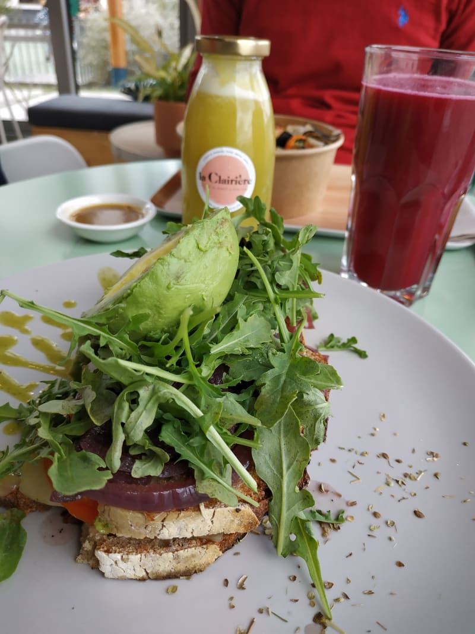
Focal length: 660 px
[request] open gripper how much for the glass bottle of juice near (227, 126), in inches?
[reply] approximately 2.5 inches
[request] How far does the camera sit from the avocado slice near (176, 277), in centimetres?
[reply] approximately 30.4 centimetres
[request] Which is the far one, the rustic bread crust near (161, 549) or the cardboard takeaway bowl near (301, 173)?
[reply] the cardboard takeaway bowl
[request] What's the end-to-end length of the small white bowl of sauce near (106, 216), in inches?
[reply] approximately 3.1 inches
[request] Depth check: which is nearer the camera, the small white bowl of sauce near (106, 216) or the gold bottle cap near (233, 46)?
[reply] the gold bottle cap
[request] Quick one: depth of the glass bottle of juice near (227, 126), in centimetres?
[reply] approximately 45.6 centimetres
